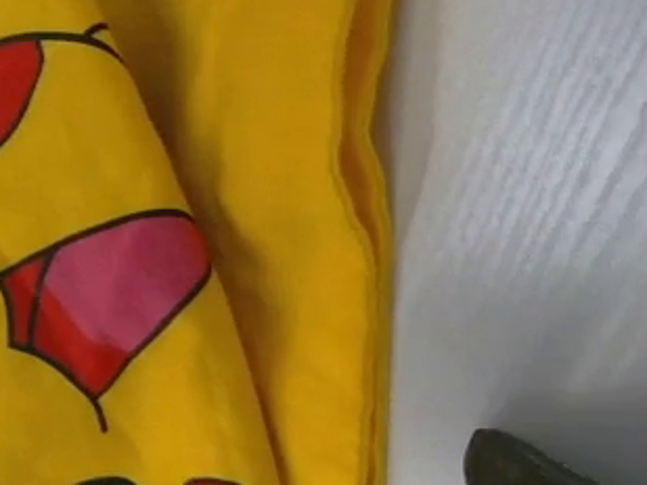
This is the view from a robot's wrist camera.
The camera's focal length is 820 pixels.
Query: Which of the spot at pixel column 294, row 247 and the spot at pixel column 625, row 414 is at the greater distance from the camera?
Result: the spot at pixel column 294, row 247
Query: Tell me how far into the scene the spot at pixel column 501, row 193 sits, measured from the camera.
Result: 13.4 cm
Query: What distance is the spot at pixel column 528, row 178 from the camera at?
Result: 13.0 cm
